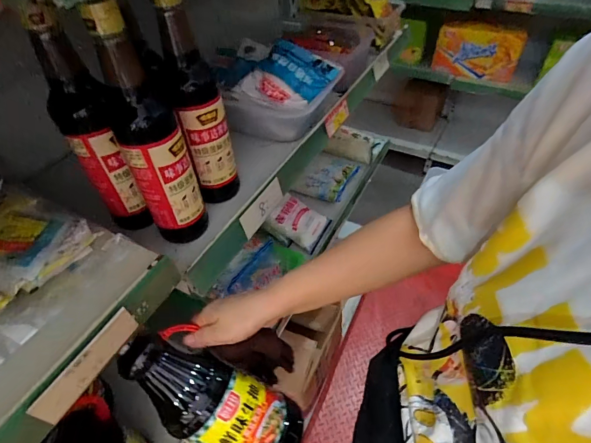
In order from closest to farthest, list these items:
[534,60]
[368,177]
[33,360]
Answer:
[33,360] → [368,177] → [534,60]

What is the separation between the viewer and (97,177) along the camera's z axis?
39.9cm

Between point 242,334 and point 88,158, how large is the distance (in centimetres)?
25.4

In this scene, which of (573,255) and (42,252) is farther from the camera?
(42,252)

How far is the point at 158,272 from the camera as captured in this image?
1.132 ft

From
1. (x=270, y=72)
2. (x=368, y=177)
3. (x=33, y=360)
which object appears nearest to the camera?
(x=33, y=360)

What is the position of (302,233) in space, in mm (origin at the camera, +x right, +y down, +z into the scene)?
(17, 30, 873)

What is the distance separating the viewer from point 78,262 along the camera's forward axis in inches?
14.18

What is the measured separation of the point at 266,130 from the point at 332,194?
42.8 centimetres

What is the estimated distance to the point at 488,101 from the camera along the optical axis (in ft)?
5.486

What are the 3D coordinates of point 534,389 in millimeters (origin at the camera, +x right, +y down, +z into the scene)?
(127, 89, 185)

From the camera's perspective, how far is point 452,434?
0.912 ft

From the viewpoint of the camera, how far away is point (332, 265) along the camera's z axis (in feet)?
1.277

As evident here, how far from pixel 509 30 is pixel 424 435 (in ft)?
5.286

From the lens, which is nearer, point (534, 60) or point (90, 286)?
point (90, 286)

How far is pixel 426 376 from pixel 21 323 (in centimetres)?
36.9

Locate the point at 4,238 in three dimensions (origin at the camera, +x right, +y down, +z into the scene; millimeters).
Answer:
(-290, 16, 349)

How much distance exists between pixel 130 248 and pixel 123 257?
0.011m

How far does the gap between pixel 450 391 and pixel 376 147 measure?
0.909 m

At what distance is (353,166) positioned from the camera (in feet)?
3.364

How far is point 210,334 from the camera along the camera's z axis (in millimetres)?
395

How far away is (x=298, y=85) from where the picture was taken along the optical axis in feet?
1.808
